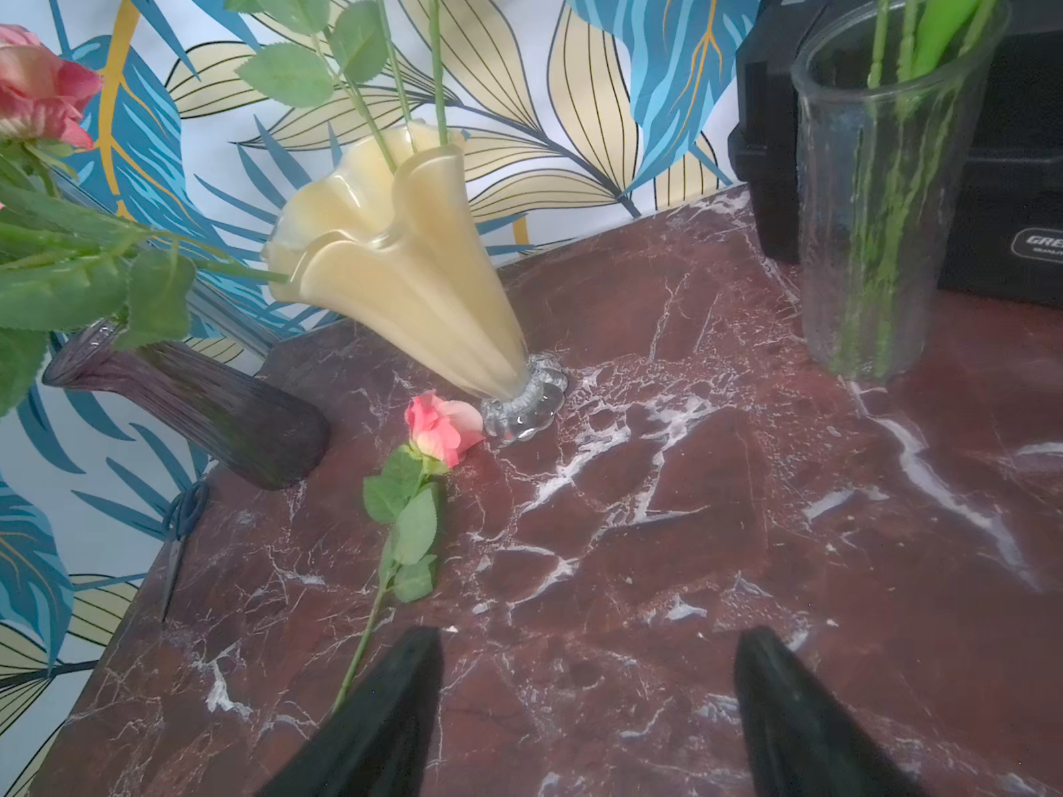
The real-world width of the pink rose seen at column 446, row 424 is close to 71mm.
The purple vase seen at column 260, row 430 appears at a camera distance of 481mm.
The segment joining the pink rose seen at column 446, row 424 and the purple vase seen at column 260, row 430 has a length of 234mm.
